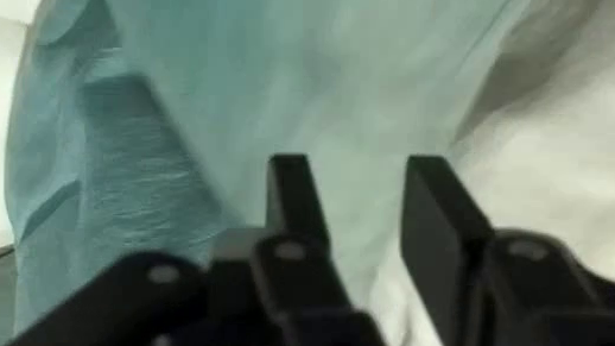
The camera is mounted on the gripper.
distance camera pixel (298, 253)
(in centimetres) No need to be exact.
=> Around 13 cm.
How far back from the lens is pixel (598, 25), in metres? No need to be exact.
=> Somewhere near 0.38 m.
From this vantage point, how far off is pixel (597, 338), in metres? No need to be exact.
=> I'd estimate 0.11 m.
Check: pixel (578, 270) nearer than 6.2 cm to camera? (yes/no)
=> No.
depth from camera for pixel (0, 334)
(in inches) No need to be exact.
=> Estimated at 36 in.
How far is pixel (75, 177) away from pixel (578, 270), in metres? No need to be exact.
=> ~0.48 m
